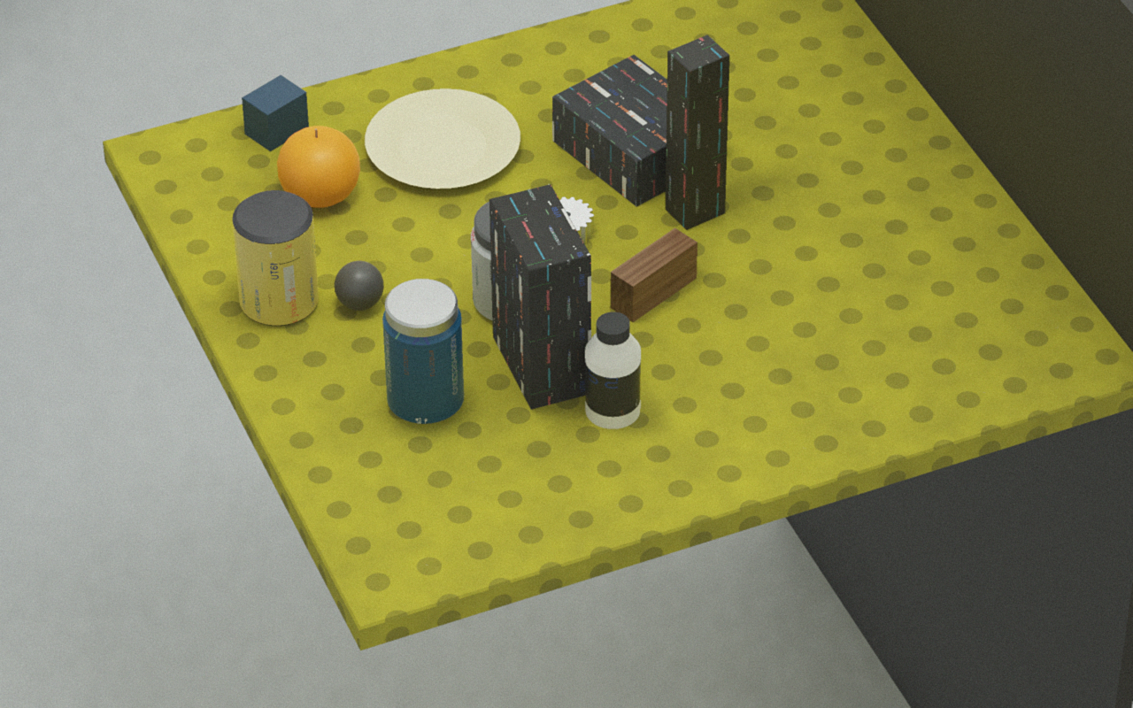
(1) What's the distance from my viewpoint to the plate located at column 442, row 138?
[A] 367 centimeters
[B] 260 centimeters
Solution: A
(2) Could you estimate how far the block located at column 653, row 274 is from the camera?
[A] 347 centimeters
[B] 166 centimeters
Solution: A
(3) How far is the spot at pixel column 381, row 300 from me, looking through this camera?
[A] 659 centimeters
[B] 350 centimeters
[C] 186 centimeters
[D] 1238 centimeters
Solution: B
(4) How far is it from the spot at pixel column 456, row 150 over to the box located at column 540, row 295?
[A] 39 centimeters
[B] 82 centimeters
[C] 57 centimeters
Solution: A
(5) distance camera the box located at column 540, row 295
[A] 655 centimeters
[B] 330 centimeters
Solution: B
(6) What's the distance from my viewpoint to the spot at pixel column 379, row 130?
[A] 77 centimeters
[B] 367 centimeters
[C] 168 centimeters
[D] 800 centimeters
Solution: B
(7) Depth reading at the spot at pixel column 456, row 150?
[A] 252 centimeters
[B] 366 centimeters
[C] 173 centimeters
Solution: B
(8) Quick one: depth of the spot at pixel column 618, row 143?
[A] 195 centimeters
[B] 358 centimeters
Solution: B
